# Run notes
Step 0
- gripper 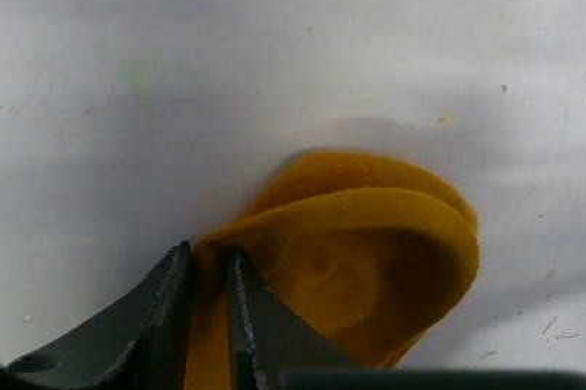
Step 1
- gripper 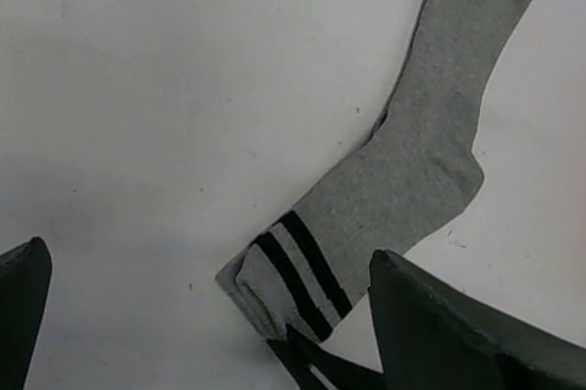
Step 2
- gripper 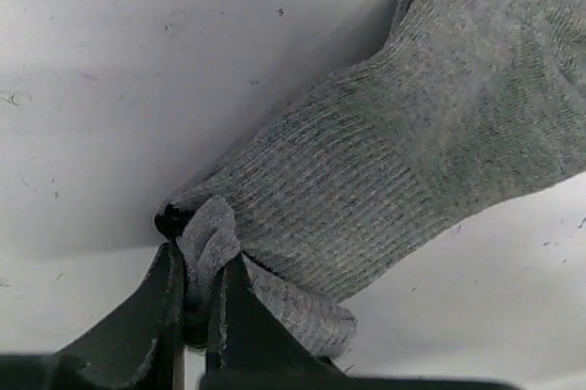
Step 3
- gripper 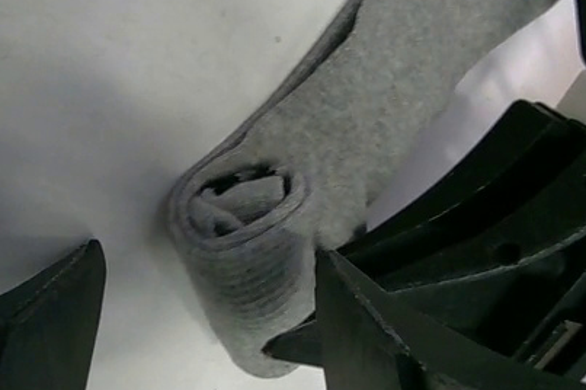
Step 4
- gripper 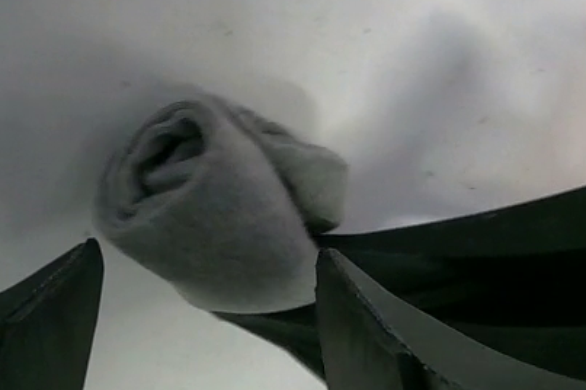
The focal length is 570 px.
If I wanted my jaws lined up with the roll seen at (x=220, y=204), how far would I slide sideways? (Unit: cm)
right: 0.3

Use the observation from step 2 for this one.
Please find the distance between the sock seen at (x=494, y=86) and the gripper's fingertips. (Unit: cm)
8.7

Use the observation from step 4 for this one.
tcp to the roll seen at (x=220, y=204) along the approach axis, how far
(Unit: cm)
0.8

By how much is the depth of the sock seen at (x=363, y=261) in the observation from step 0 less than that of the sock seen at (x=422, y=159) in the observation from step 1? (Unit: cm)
20.6

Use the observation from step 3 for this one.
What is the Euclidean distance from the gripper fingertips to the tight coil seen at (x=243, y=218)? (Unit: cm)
1.9

